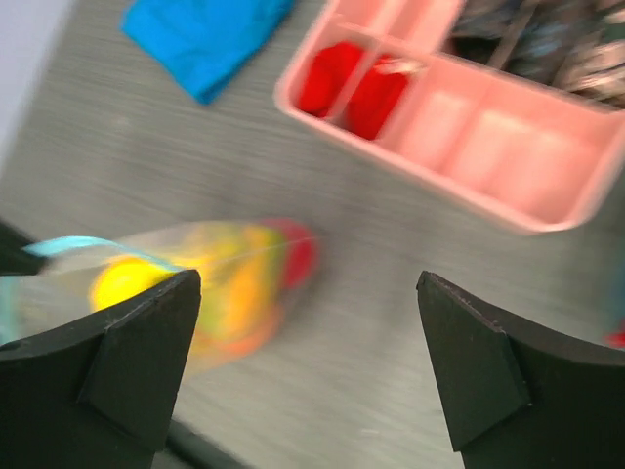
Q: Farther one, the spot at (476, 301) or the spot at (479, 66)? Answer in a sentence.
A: Measured from the camera, the farther of the spot at (476, 301) and the spot at (479, 66) is the spot at (479, 66).
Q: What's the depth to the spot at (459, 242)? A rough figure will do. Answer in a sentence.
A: The depth of the spot at (459, 242) is 16 inches.
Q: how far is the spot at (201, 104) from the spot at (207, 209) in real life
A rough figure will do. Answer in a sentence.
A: distance from the spot at (207, 209) to the spot at (201, 104) is roughly 6 inches
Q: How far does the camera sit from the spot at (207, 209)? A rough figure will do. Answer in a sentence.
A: The spot at (207, 209) has a depth from the camera of 20 inches.
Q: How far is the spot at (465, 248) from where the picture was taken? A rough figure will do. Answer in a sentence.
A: From the lens, the spot at (465, 248) is about 15 inches away.
